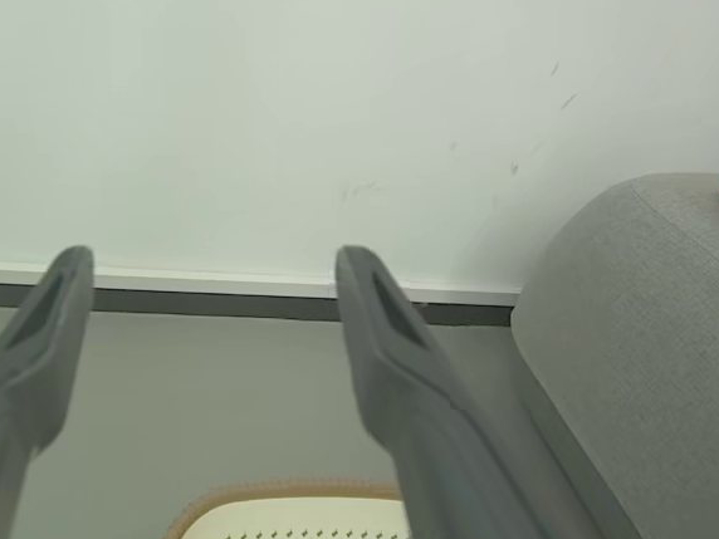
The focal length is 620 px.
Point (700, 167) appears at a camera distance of 0.879 m.
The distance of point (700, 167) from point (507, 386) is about 0.373 m.
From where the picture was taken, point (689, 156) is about 0.864 m away.
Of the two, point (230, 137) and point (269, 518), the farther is point (230, 137).
